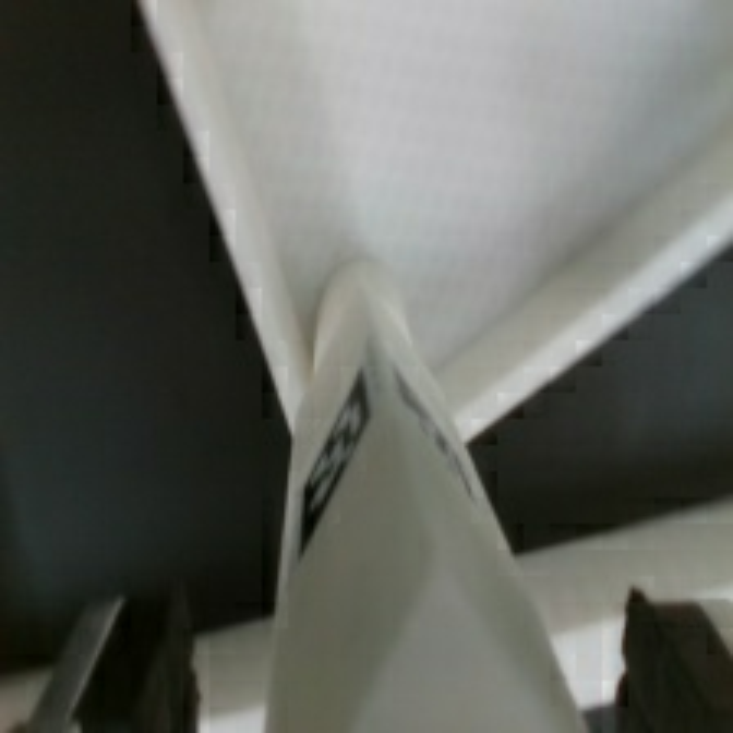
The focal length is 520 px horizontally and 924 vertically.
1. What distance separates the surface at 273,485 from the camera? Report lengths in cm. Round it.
20
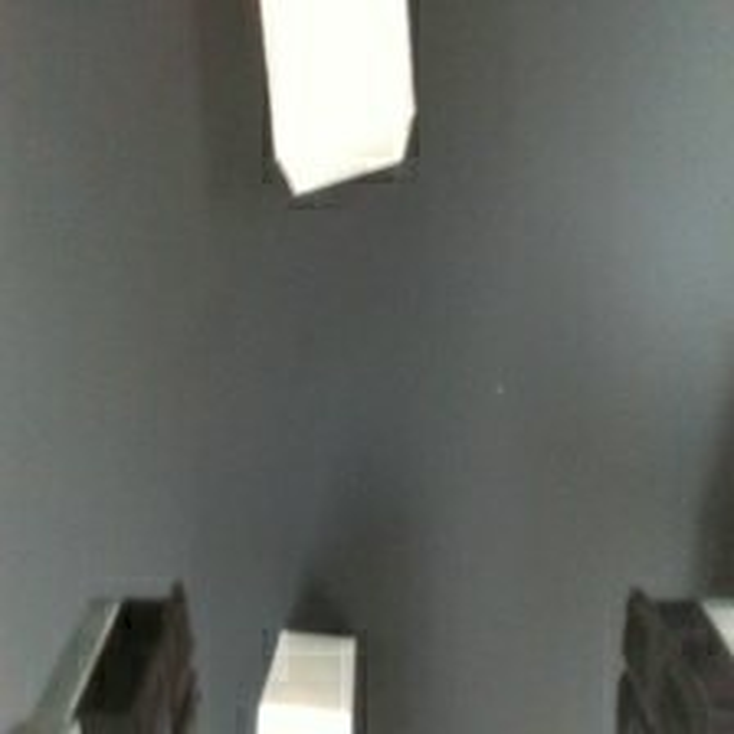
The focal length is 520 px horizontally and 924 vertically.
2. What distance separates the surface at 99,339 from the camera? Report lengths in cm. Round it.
14
